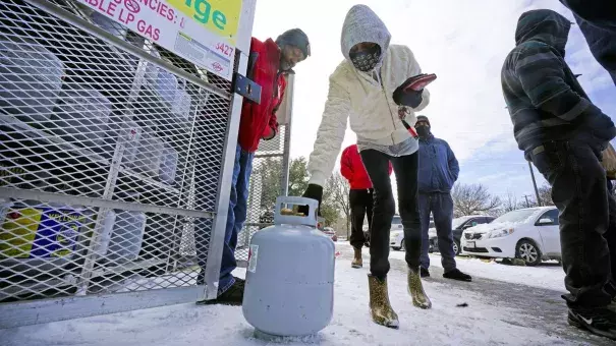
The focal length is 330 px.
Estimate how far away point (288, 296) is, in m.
1.143
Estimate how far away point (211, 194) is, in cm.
148.3
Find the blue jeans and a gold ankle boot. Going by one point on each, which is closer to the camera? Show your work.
Blue jeans: at (235, 216), depth ≈ 196.3 cm
Gold ankle boot: at (381, 303), depth ≈ 146.6 cm
Depths: 146.6 < 196.3
Closer: gold ankle boot
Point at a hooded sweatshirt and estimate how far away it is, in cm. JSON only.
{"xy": [364, 95], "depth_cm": 176.0}
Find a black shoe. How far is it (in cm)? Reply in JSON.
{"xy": [228, 295], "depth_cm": 164.1}
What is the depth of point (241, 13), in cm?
161.5
